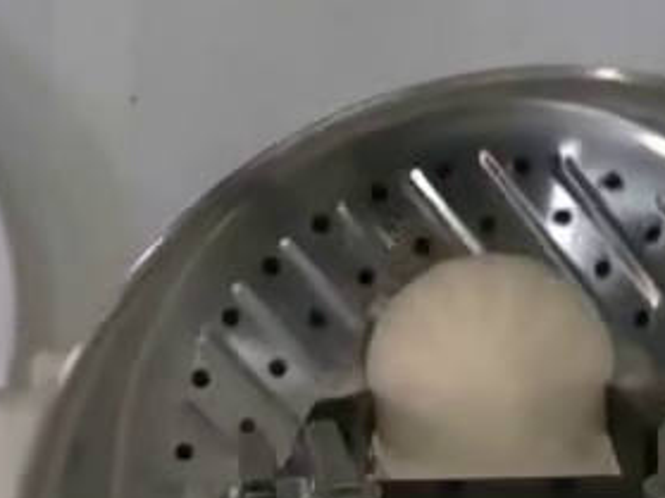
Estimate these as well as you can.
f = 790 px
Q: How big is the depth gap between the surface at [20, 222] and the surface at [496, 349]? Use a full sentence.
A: Measured from the camera, the surface at [20, 222] sits behind the surface at [496, 349] by 21.0 cm.
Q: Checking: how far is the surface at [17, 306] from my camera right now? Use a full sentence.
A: The depth of the surface at [17, 306] is 43.2 cm.
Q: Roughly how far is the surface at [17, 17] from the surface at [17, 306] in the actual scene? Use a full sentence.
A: distance from the surface at [17, 17] to the surface at [17, 306] is roughly 14.4 cm
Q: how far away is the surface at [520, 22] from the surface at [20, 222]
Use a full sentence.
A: A straight line from the surface at [20, 222] to the surface at [520, 22] would be 28.0 cm long.
